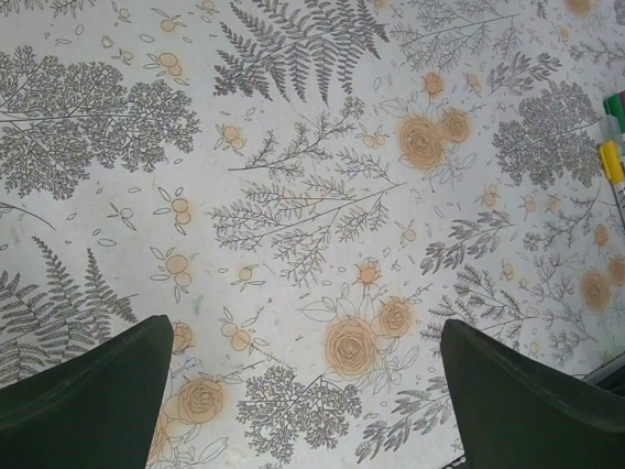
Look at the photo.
* **fingertip-to-pen at <606, 151> lateral offset:** Right by 288 millimeters
